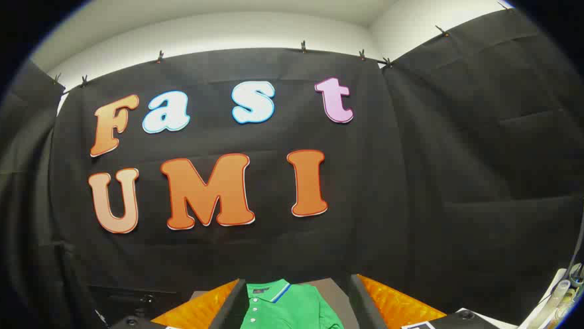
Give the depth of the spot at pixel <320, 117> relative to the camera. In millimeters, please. 1078 millimeters
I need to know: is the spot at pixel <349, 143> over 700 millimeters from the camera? yes
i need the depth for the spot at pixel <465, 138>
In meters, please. 0.787 meters
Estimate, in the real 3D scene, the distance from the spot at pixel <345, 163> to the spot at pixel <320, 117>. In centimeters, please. 29.3 centimeters
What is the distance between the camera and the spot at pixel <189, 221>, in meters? 0.810 meters
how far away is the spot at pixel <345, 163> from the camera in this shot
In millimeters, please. 1045 millimeters
